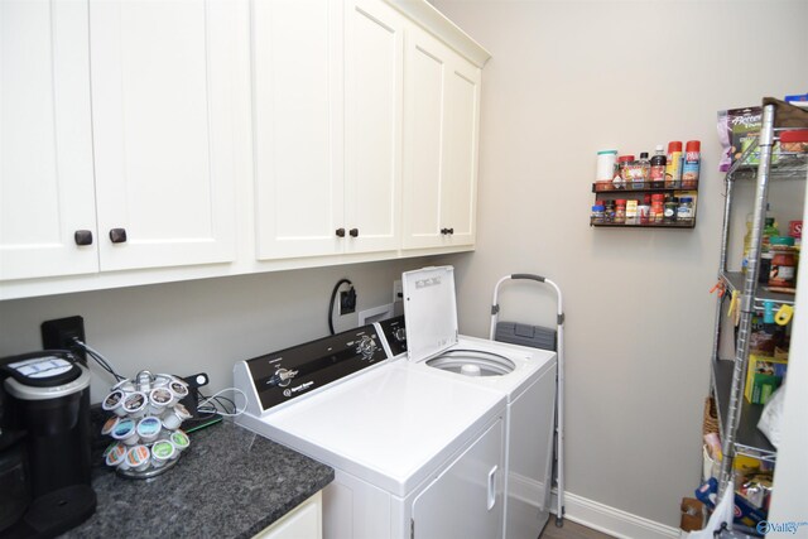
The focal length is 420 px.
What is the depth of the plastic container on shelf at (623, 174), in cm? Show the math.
Edges: (626, 155), (619, 189)
Real span ≈ 15.5 cm
Apparent span = √((626 − 619)² + (189 − 155)²) = 35 px
Depth = focal length × real span ÷ apparent span = 420 × 15.5 ÷ 35 = 186.0 cm
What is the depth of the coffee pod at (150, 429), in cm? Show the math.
Edges: (149, 416), (149, 442)
Real span ≈ 6.3 cm
Apparent span = 442 − 416 = 26 px
Depth = focal length × real span ÷ apparent span = 420 × 6.3 ÷ 26 = 101.8 cm
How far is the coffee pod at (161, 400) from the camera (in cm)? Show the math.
Edges: (159, 387), (159, 414)
Real span ≈ 6.6 cm
Apparent span = 414 − 387 = 27 px
Depth = focal length × real span ÷ apparent span = 420 × 6.6 ÷ 27 = 102.7 cm
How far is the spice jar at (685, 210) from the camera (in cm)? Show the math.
Edges: (685, 195), (685, 221)
Real span ≈ 10.9 cm
Apparent span = 221 − 195 = 26 px
Depth = focal length × real span ÷ apparent span = 420 × 10.9 ÷ 26 = 176.1 cm
